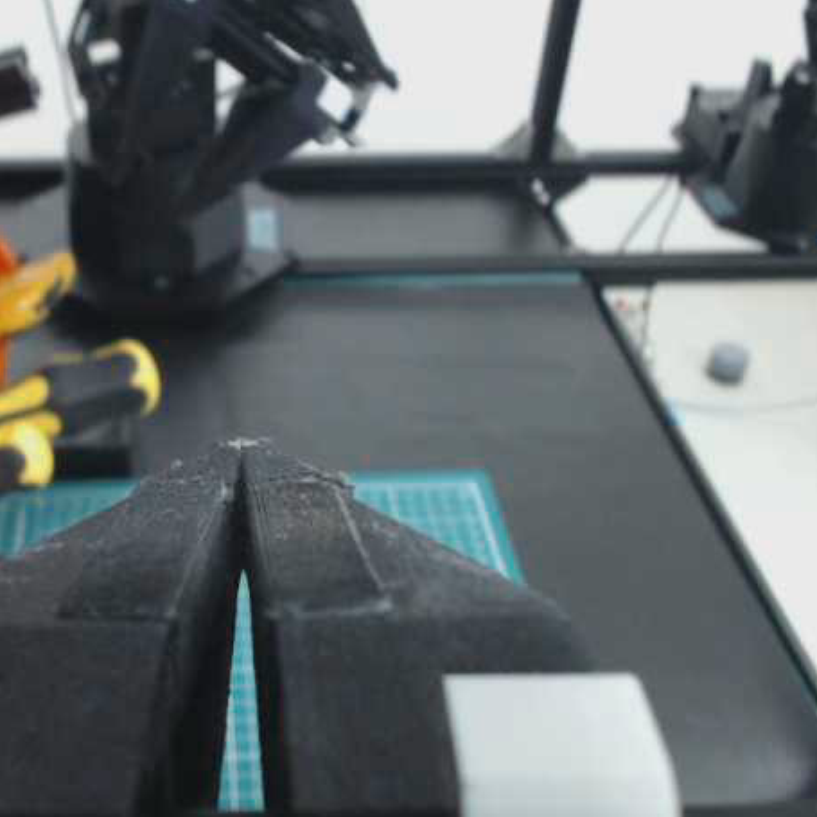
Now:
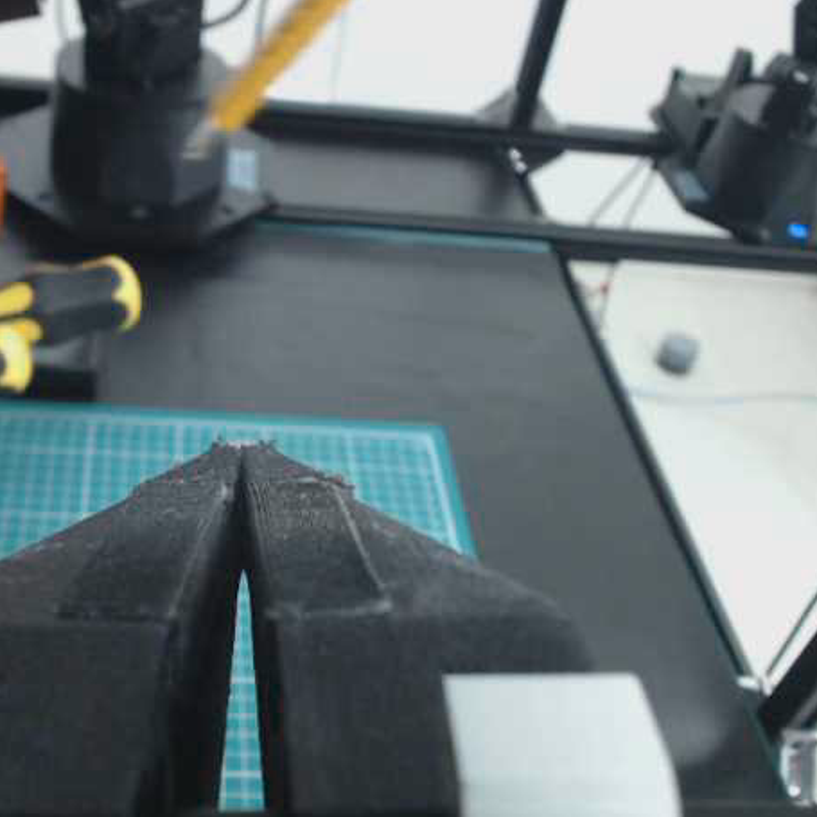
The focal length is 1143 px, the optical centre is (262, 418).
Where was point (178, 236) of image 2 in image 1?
[202, 302]
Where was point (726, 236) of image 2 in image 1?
[762, 249]
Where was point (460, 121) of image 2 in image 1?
[478, 159]
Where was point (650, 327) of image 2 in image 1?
[697, 339]
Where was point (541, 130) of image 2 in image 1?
[562, 160]
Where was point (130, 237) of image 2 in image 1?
[153, 309]
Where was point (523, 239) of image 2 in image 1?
[552, 272]
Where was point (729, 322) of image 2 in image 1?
[779, 326]
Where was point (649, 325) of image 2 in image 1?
[695, 338]
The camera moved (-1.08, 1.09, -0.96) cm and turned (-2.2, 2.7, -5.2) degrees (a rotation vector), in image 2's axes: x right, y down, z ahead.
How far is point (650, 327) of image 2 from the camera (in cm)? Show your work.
Same point in image 1: (697, 339)
Lens distortion: small
Without the rotation = (697, 339) rotated by (2.2, -2.7, 5.2) degrees = (645, 333)
Parallax in y = 333 − 327 = 6 px, too small to triangulate
Depth by eye ≈ 217.4 cm
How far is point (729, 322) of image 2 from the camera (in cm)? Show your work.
Same point in image 1: (779, 326)
Lens distortion: small
Without the rotation = (779, 326) rotated by (2.2, -2.7, 5.2) degrees = (725, 328)
Parallax in y = 328 − 322 = 6 px, too small to triangulate
Depth by eye ≈ 222.7 cm
